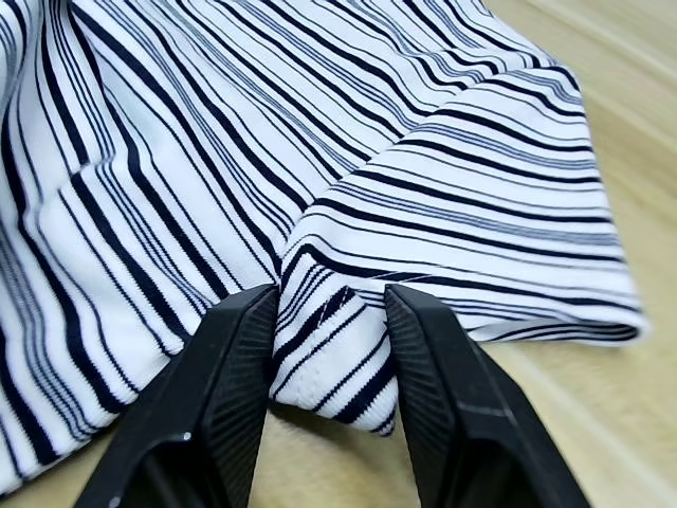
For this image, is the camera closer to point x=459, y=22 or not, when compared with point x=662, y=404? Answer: nope
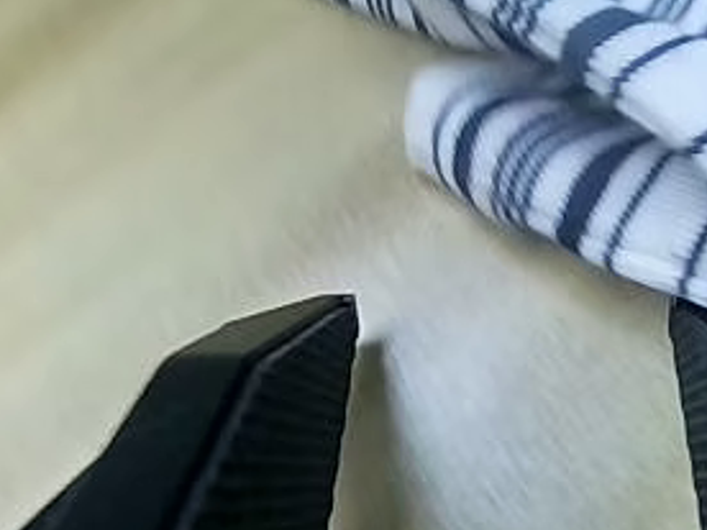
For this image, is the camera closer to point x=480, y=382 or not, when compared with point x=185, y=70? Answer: yep
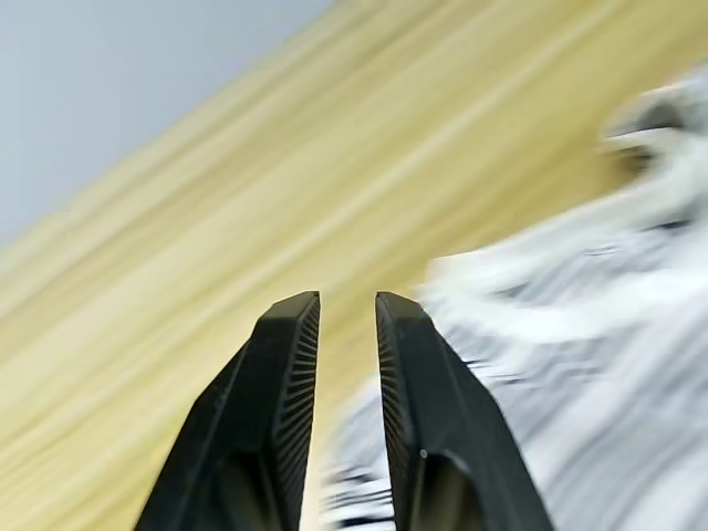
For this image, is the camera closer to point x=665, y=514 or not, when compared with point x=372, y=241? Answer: yep
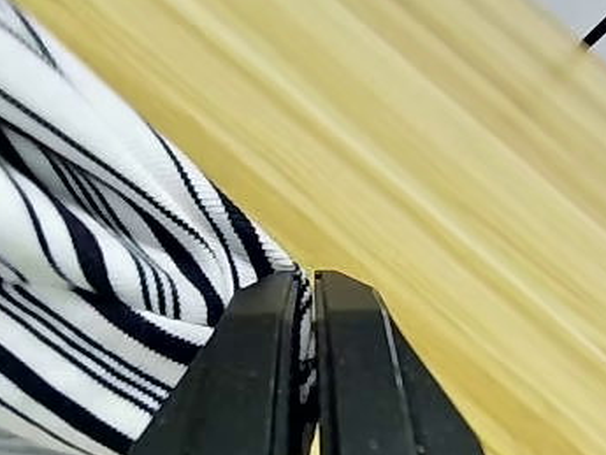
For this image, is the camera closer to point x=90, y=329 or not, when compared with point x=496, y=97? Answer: yep
